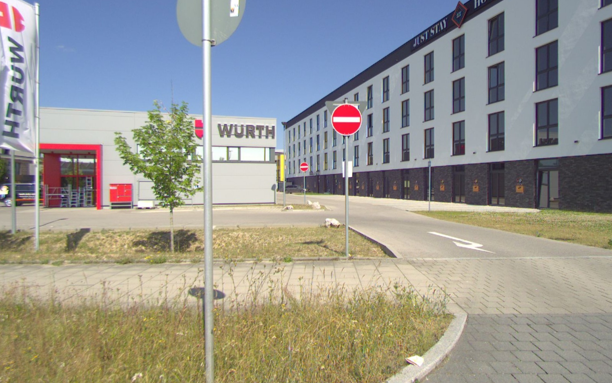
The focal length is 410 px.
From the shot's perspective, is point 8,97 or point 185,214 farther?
point 185,214

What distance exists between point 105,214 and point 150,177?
1368cm

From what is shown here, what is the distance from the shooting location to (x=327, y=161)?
61439 millimetres

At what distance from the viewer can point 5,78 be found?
1047cm

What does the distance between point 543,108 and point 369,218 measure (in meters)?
13.1

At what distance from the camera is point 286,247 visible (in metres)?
9.12

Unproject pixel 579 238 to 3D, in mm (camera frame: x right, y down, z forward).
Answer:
(6984, 1142, 10022)

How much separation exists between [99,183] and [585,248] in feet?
94.7

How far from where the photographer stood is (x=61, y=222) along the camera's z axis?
20.0 meters

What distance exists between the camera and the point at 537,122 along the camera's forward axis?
23.4 metres

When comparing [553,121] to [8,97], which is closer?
[8,97]

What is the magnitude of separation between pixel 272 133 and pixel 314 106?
36.6 meters

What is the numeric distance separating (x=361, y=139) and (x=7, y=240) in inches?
1506

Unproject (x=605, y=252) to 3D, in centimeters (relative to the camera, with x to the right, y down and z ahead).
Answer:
(579, 113, 755)

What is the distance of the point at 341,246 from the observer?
29.0ft

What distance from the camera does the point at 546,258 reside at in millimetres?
7091

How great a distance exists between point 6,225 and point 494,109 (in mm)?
28359

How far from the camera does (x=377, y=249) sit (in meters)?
8.52

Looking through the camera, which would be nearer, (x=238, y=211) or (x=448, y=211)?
(x=448, y=211)

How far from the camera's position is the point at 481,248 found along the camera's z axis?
27.4 feet

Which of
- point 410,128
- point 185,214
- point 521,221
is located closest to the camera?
point 521,221

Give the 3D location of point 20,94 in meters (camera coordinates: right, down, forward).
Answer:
(-7.44, -2.44, 10.94)

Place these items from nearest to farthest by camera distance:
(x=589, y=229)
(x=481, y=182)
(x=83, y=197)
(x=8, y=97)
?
(x=8, y=97), (x=589, y=229), (x=481, y=182), (x=83, y=197)
